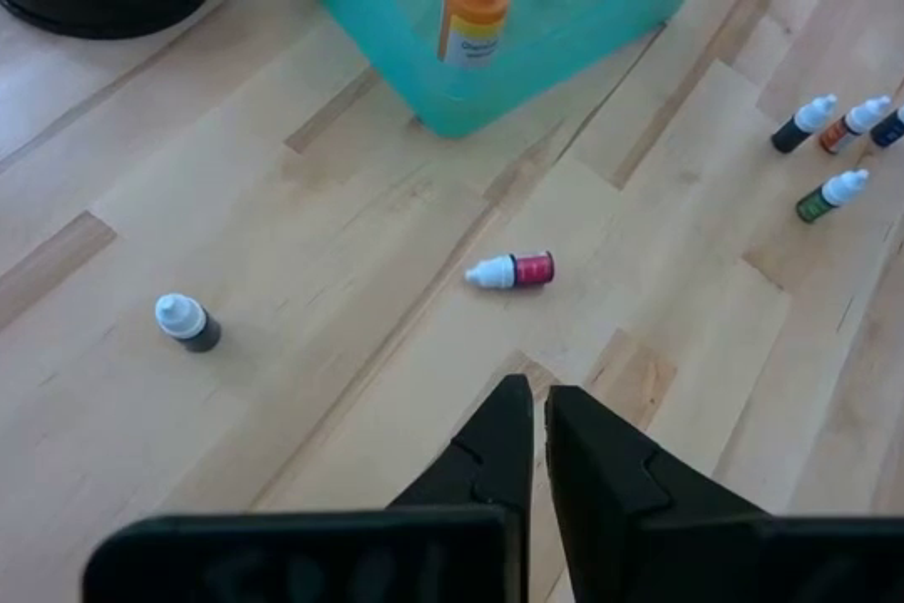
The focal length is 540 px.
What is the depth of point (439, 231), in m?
0.312
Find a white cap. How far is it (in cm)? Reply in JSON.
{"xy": [179, 312], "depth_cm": 23.0}
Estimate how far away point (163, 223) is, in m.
0.282
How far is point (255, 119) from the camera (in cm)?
31.1
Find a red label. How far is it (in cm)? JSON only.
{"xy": [533, 265], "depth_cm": 29.7}
